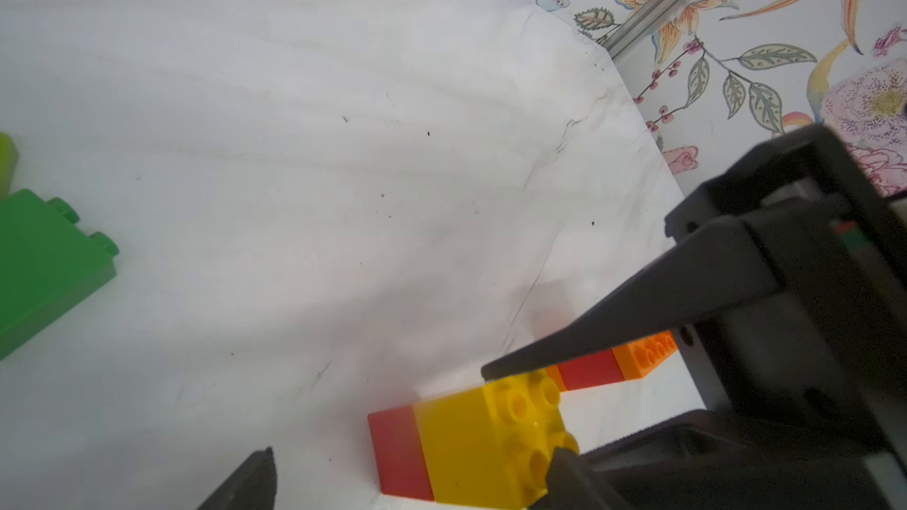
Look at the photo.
Operator: I need to center on the green brick at column 10, row 266. Shift left or right?
[1] left [2] right
Robot: [1]
Operator: Is the yellow brick at column 492, row 431 located at the right of the gripper, in this picture?
[1] Yes [2] No
Robot: [1]
Operator: Does the hand have to go higher or lower in its camera image to point at the green brick at column 10, row 266?
[1] down [2] up
Robot: [2]
